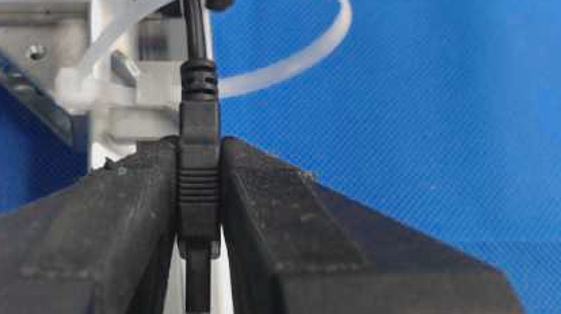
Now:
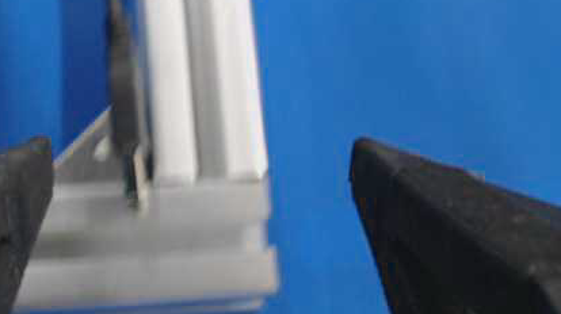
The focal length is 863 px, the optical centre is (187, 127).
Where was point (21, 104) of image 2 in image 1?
out of view
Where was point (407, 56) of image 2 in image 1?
out of view
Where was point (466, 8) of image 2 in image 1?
out of view
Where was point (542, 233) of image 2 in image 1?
on the gripper
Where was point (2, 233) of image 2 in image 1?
on the gripper
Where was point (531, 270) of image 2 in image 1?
on the gripper
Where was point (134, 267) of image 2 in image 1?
out of view
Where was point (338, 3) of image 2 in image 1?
out of view
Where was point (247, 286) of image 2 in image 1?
out of view
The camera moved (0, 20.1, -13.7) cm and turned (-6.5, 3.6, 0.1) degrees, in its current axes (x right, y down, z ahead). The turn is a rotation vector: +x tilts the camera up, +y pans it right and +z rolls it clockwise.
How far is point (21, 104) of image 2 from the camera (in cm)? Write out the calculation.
Match in image 1: out of view, so can't triangulate
Depth ≈ 25.9 cm
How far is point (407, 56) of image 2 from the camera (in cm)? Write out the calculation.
Match in image 1: out of view, so can't triangulate
Depth ≈ 28.4 cm
